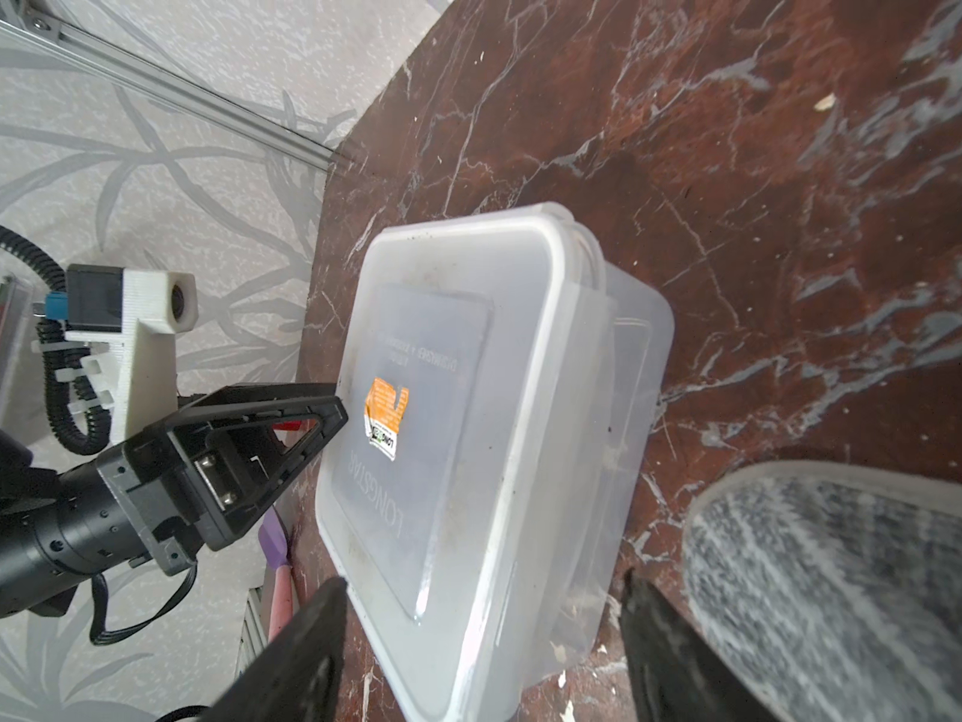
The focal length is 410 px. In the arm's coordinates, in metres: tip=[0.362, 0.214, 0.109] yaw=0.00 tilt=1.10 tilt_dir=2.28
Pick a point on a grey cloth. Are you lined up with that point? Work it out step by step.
Grey cloth: pixel (878, 592)
Spot straight below the gripper: (675, 559)
Error right in the image ≈ 0.056 m
Error up in the image ≈ 0.000 m
Image right, in the arm's axes = (cos(yaw), sin(yaw)) = (cos(0.00), sin(0.00)) = (1.000, 0.000)
Image up, in the arm's axes = (-sin(yaw), cos(yaw)) = (0.000, 1.000)
Move = error right · image right + error up · image up = 0.056 · (1.000, 0.000) + 0.000 · (0.000, 1.000) = (0.056, 0.000) m
New position = tip + move = (0.362, 0.214) + (0.056, 0.000) = (0.418, 0.214) m
Length of the move = √(0.056² + 0.000²) = 0.056 m
Lined up (within 0.02 m)? 0.056 ≥ 0.02, so no
